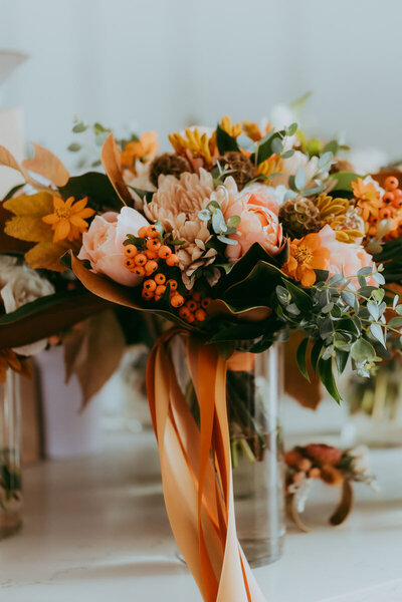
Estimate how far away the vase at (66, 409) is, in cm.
111.5
